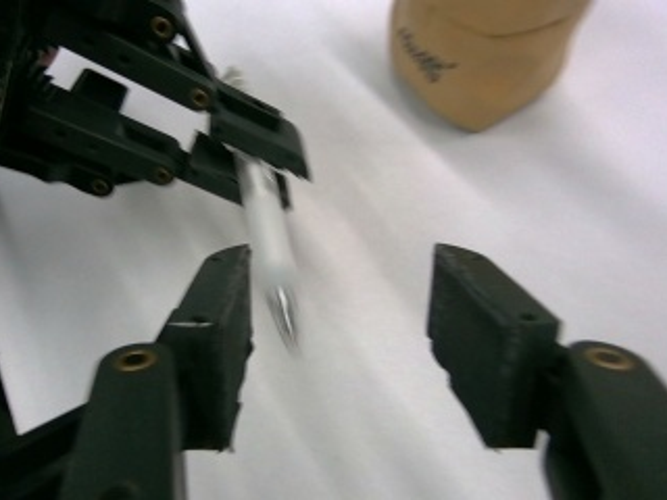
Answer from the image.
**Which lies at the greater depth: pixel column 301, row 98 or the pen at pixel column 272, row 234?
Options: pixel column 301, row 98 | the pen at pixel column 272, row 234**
pixel column 301, row 98

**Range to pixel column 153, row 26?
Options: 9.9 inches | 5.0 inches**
5.0 inches

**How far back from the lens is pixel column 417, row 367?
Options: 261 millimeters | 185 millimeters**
185 millimeters

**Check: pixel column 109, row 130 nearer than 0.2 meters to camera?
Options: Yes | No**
Yes

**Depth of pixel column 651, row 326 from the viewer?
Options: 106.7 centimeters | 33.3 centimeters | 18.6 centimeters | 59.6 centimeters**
18.6 centimeters

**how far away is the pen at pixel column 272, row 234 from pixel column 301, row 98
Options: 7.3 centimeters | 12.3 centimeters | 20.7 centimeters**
12.3 centimeters

